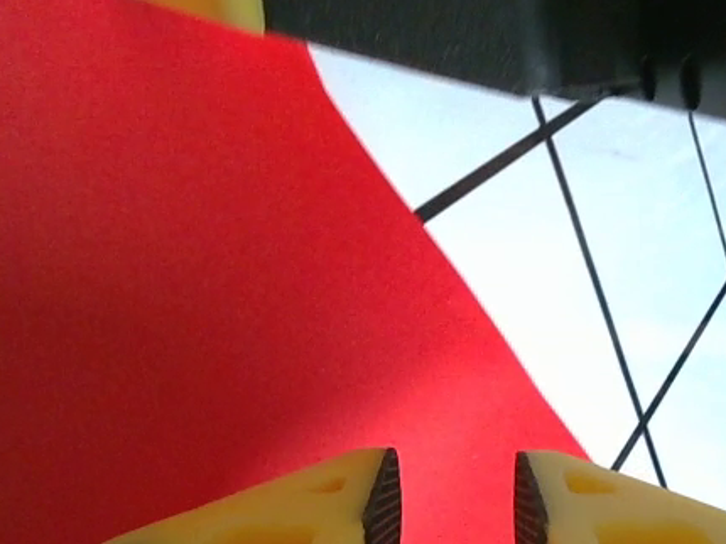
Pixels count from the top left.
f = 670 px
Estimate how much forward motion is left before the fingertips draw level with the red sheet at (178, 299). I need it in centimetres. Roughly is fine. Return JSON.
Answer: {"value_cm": 2}
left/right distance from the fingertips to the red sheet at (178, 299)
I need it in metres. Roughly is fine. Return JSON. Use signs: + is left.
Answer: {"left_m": 0.04}
